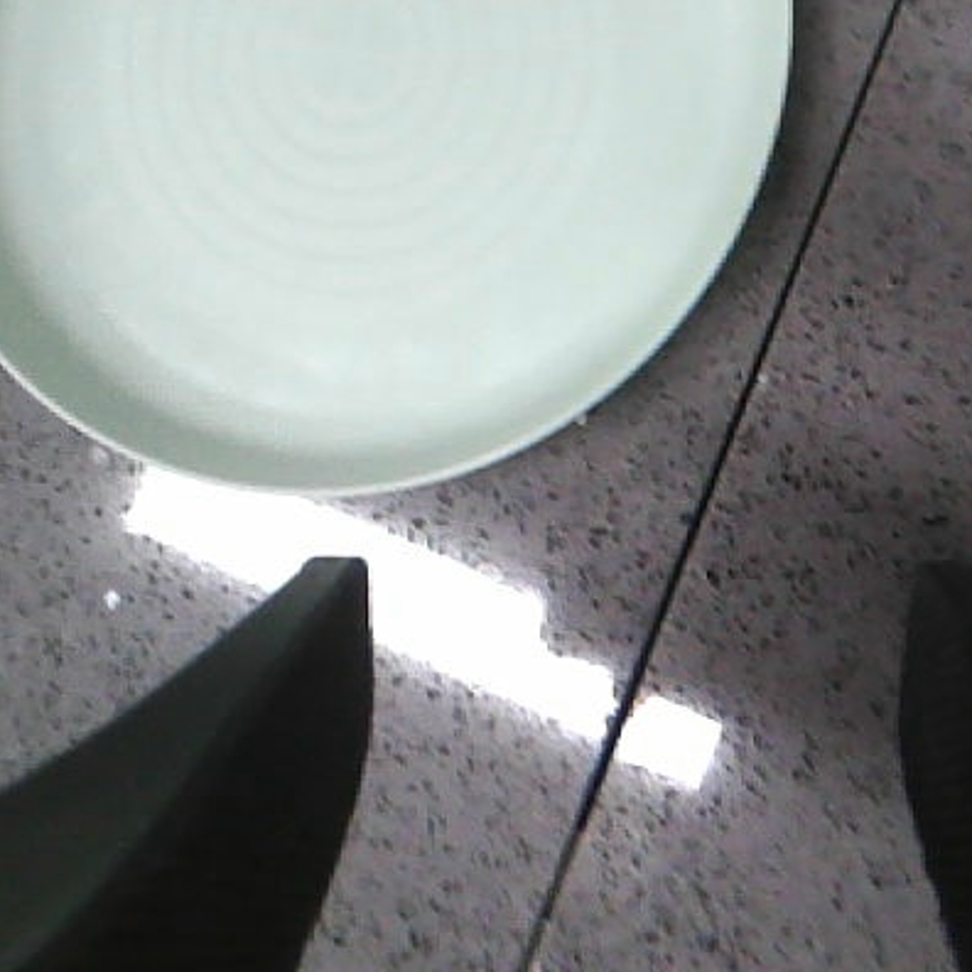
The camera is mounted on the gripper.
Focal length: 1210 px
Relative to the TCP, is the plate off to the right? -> No.
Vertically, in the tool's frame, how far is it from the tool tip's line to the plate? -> Up: 2.2 cm.
